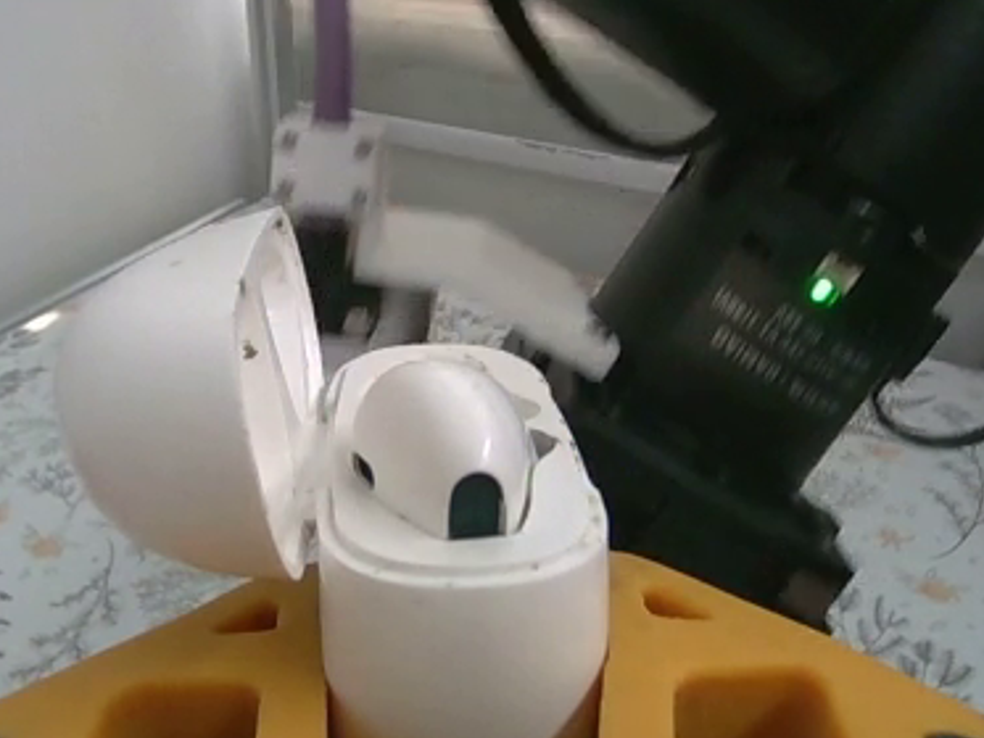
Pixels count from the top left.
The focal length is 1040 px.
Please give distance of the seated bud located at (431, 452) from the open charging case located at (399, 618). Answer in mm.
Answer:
The 3D distance between the seated bud located at (431, 452) and the open charging case located at (399, 618) comes to 10mm.
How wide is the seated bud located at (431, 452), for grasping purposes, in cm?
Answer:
A grasp on the seated bud located at (431, 452) requires a jaw opening of about 1.3cm.
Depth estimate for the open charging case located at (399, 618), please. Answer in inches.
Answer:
Relative to the camera, the open charging case located at (399, 618) sits at a depth of 2.5in.
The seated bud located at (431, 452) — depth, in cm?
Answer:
From where the picture was taken, the seated bud located at (431, 452) is about 6.8cm away.
